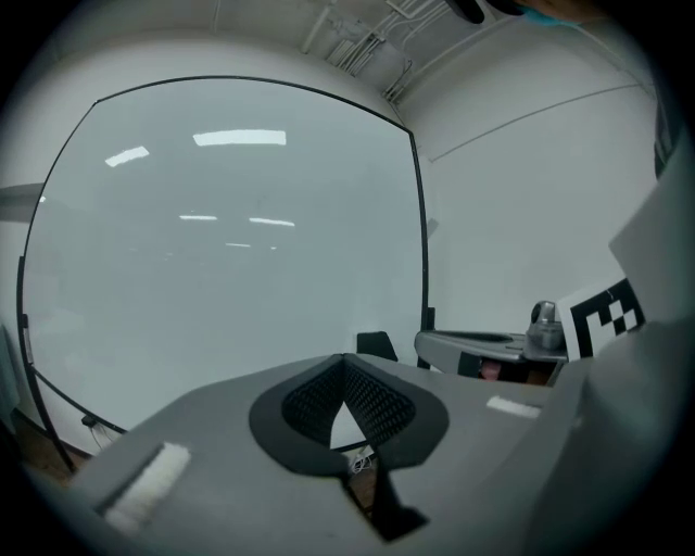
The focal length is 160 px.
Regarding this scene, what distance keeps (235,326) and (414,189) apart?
503 millimetres

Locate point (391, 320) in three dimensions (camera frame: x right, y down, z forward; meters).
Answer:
(0.093, 0.093, 0.325)

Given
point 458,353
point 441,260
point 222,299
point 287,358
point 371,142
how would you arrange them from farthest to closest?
point 441,260, point 371,142, point 287,358, point 222,299, point 458,353

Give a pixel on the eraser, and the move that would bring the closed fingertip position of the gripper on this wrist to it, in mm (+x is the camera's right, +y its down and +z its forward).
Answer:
(377, 346), offset (47, 71, 162)

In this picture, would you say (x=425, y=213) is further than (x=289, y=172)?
Yes

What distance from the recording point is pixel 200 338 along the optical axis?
7.52 inches

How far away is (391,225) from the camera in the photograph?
347mm

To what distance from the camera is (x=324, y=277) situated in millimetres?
278

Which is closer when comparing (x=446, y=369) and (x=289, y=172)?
(x=446, y=369)

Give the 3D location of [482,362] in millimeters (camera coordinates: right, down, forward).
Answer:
(96, 60, 87)

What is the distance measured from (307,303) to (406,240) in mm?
259

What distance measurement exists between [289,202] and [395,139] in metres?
0.397

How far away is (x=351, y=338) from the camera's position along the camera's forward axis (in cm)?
28.7

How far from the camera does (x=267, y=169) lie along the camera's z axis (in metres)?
0.252

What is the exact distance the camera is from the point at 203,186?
20.6 centimetres

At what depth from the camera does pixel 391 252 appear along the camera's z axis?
340 millimetres

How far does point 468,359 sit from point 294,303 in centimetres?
23.5

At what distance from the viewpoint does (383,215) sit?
342 mm
